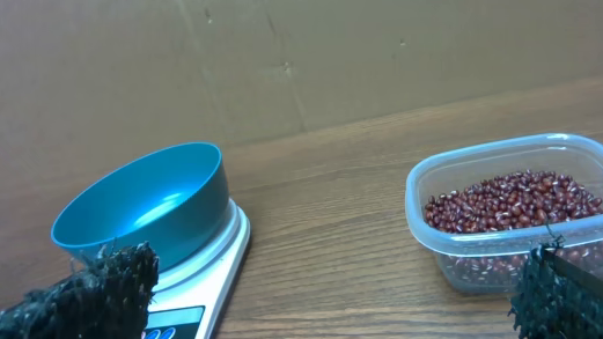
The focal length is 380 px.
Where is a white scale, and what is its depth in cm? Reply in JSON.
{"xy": [195, 287], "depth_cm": 34.6}
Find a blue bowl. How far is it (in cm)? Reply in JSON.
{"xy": [157, 201], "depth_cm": 44.7}
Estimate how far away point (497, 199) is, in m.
0.31
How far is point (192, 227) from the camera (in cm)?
34.5
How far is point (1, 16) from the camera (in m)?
0.64
